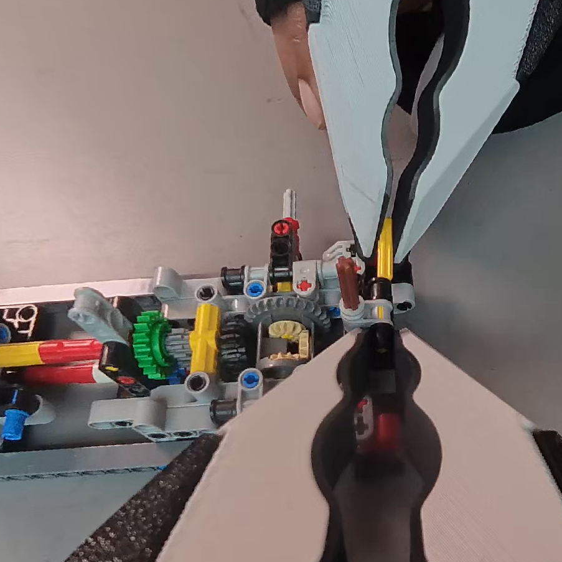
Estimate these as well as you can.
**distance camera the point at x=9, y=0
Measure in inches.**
13.8 inches

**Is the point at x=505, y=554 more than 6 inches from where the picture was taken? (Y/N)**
N

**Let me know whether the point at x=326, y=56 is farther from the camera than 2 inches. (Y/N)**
Y

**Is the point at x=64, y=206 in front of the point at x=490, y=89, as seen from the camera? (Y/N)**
N

